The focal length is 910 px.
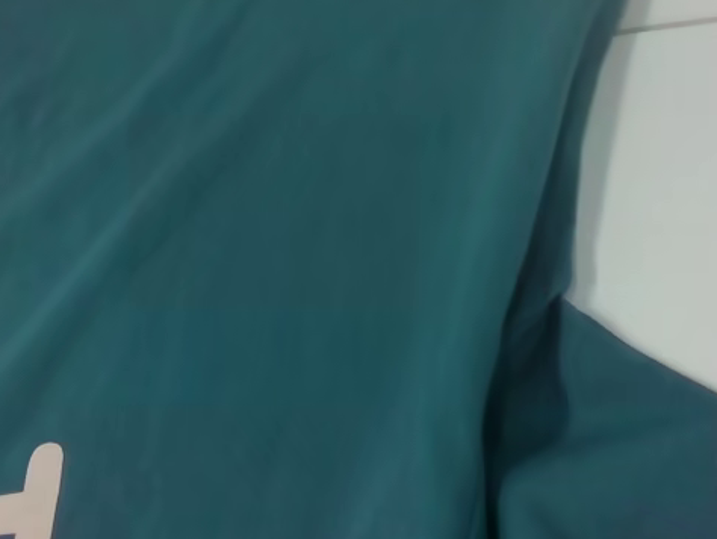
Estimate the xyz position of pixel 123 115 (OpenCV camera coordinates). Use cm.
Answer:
(-9.2, -6.0, 35.8)

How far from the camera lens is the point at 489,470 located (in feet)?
0.75

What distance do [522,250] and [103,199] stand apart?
158 mm

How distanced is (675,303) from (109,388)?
169 mm

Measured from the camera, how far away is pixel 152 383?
28.1 cm

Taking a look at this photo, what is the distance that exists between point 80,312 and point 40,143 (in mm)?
94

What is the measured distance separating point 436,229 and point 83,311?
12.1 cm

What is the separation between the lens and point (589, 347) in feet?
0.80

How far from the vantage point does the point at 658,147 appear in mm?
278

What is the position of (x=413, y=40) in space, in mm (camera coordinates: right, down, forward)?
(20, -83, 334)

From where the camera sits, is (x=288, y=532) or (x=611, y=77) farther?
(x=611, y=77)

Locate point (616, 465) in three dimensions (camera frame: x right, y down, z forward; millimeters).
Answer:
(62, 47, 223)

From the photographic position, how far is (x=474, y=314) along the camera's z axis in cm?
24.8

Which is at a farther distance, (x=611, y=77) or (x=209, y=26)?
(x=209, y=26)

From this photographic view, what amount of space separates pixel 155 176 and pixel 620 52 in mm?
165

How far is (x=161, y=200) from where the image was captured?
32.3 cm

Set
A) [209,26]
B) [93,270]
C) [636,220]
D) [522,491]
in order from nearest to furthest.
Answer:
[522,491] < [636,220] < [93,270] < [209,26]

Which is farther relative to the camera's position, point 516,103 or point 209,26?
point 209,26

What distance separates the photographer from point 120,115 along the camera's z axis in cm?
35.8

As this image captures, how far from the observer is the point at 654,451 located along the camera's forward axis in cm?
22.4

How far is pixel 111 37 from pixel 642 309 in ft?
0.83

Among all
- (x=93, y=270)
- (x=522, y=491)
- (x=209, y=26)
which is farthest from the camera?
(x=209, y=26)

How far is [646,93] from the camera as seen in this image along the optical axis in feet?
0.95
